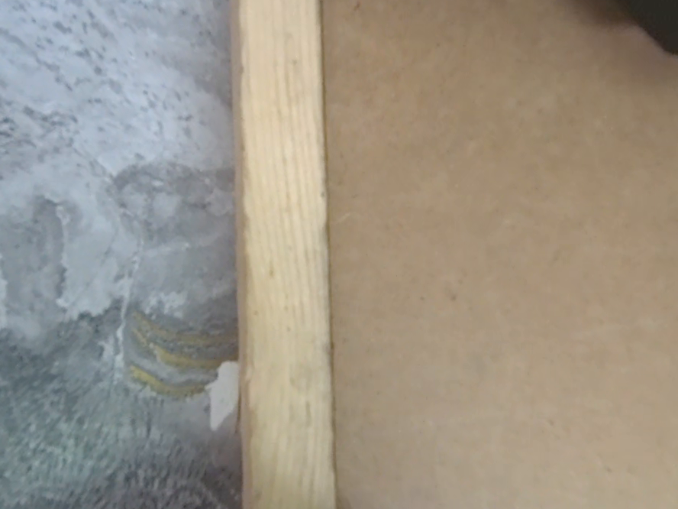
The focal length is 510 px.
Q: Estimate the real-world distance between the surface at column 299, row 61 and the surface at column 197, row 451. [metres]
A: Best guess: 0.072m.
Q: Can you tell if the surface at column 207, row 341 is more than 0.2m away from the camera?
A: nope
Q: Distance, the surface at column 285, row 74 to the surface at column 603, row 87? [metres]
A: 0.064m or so.
Q: Determine the distance from the surface at column 82, row 277 to the surface at column 64, row 241. [metres]
A: They're about 0.007m apart.
Q: Can you tell how far the surface at column 603, row 87 is from the camera? [metres]
A: It's about 0.109m away.
Q: Is the camera more than 0.04m away from the surface at column 299, row 61?
A: yep
Q: I'd like the distance from the camera to the surface at column 285, row 74. [metres]
A: Somewhere near 0.091m.
